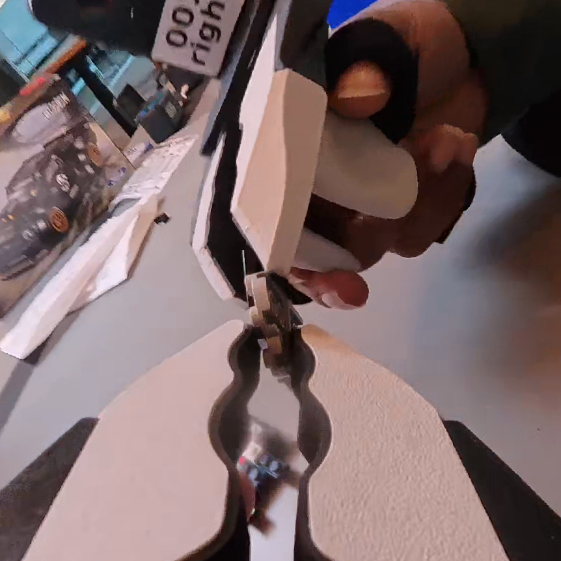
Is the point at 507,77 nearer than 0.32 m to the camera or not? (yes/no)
yes
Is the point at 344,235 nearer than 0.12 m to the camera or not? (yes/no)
no
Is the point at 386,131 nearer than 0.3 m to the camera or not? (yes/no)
yes
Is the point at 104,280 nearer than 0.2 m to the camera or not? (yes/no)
no
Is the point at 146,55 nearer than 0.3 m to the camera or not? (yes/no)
yes
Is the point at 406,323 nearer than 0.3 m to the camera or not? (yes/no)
yes
